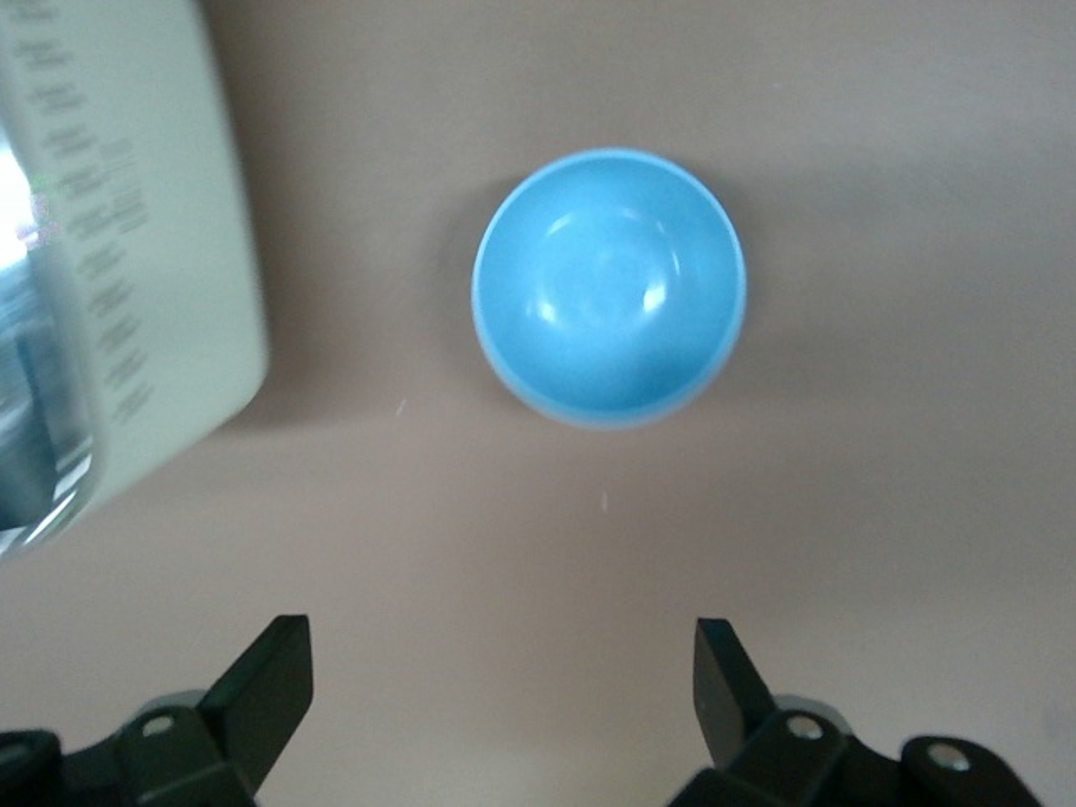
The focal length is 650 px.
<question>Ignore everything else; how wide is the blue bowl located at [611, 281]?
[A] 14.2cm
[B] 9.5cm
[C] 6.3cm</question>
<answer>A</answer>
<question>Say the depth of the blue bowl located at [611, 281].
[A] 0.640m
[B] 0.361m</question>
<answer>B</answer>
